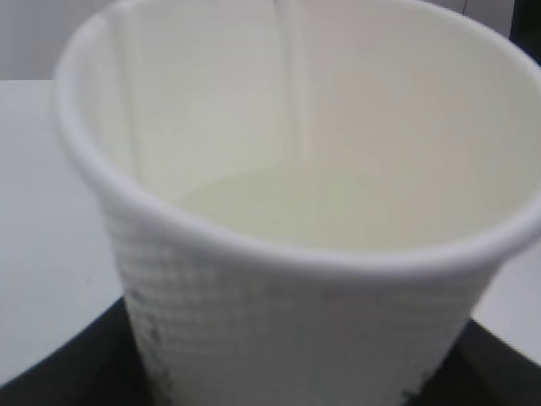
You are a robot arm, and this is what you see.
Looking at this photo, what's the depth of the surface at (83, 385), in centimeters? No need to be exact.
It's roughly 8 centimeters from the lens.

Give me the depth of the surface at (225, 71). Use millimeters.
113 millimeters from the camera.

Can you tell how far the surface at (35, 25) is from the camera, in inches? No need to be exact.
About 28 inches.

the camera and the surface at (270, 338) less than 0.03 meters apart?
No

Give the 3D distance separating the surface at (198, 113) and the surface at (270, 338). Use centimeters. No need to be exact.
Roughly 7 centimeters in a straight line.

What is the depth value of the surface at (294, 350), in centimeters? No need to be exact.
It's roughly 7 centimeters from the lens.

